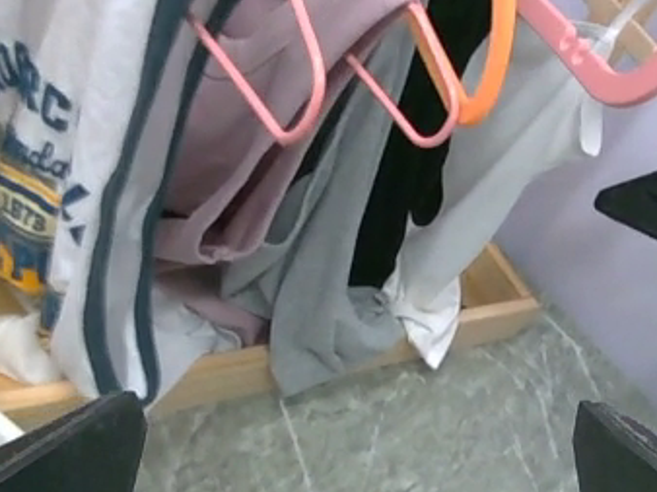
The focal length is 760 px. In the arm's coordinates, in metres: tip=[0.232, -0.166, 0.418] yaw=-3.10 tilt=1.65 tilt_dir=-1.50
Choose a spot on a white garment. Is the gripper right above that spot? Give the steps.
White garment: at (541, 125)
Spot straight below the gripper: below the image
Error right in the image: about 0.177 m
Error up in the image: about 0.396 m
Image right, in the arm's axes = (cos(yaw), sin(yaw)) = (cos(-3.10), sin(-3.10)) = (-0.999, -0.042)
Image up, in the arm's axes = (-sin(yaw), cos(yaw)) = (0.042, -0.999)
Move = error right * image right + error up * image up = 0.177 * (-0.999, -0.042) + 0.396 * (0.042, -0.999) = (-0.160, -0.403) m
Goal = tip + move = (0.232, -0.166) + (-0.160, -0.403) = (0.072, -0.569) m
Distance to move = sqrt((-0.160)^2 + (-0.403)^2) = 0.434 m
Lined up (within 0.02 m)? 0.434 >= 0.02, so no
